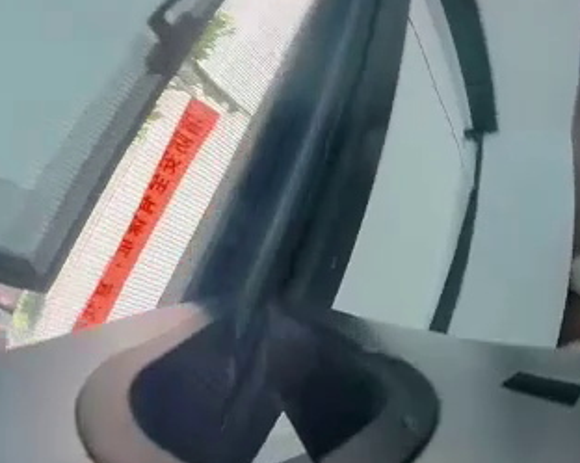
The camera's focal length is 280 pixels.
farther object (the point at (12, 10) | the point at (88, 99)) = point at (88, 99)
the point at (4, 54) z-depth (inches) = 6.7
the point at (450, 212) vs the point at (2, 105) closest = point at (2, 105)
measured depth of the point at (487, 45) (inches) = 21.6
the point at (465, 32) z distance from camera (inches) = 21.1
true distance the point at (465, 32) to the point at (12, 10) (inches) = 34.8
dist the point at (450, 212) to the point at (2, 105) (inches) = 39.2
